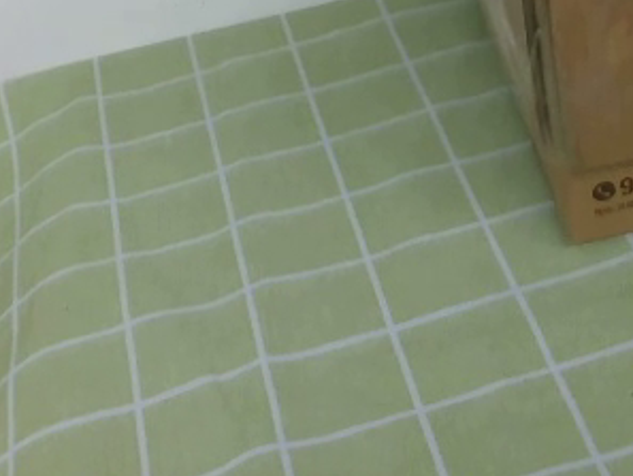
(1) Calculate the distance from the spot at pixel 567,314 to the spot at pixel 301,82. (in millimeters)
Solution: About 220 mm
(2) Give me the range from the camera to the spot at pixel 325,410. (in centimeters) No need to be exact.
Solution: About 48 cm
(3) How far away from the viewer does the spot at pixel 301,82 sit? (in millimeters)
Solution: About 650 mm
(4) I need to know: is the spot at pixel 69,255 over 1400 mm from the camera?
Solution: No
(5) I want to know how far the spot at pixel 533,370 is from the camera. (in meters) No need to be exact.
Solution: About 0.47 m
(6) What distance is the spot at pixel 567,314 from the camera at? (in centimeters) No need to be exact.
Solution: About 49 cm
